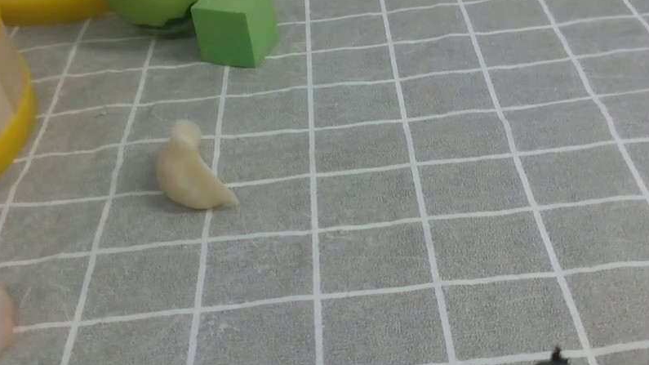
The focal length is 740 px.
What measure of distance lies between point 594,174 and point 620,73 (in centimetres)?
8.7

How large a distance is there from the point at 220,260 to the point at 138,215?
0.177ft

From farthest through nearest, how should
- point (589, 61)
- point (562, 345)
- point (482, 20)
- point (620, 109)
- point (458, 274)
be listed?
point (482, 20), point (589, 61), point (620, 109), point (458, 274), point (562, 345)

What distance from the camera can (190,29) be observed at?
0.477 metres

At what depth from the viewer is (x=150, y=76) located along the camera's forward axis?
0.439 m

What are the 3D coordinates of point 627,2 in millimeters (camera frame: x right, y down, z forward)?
(182, -108, 451)

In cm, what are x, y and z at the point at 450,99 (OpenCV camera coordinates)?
(6.6, -4.4, 39.1)

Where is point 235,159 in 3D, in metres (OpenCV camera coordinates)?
(-0.044, -0.011, 0.370)

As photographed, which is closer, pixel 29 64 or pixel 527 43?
pixel 527 43

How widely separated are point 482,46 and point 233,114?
0.485 ft

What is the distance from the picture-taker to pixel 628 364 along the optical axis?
0.252 meters

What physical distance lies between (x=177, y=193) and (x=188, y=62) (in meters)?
0.134

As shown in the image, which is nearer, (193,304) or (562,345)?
(562,345)

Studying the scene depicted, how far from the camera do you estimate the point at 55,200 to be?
36.0cm

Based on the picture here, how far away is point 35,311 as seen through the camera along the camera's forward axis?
0.998 feet

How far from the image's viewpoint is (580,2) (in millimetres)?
457

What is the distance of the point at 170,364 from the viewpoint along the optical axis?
10.82 inches

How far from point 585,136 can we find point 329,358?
17.3cm

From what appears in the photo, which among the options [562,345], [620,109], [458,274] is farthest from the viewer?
[620,109]

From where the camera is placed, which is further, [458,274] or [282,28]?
[282,28]

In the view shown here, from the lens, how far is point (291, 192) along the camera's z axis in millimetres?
346

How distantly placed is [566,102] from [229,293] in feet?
0.652

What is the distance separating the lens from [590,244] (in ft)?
0.981
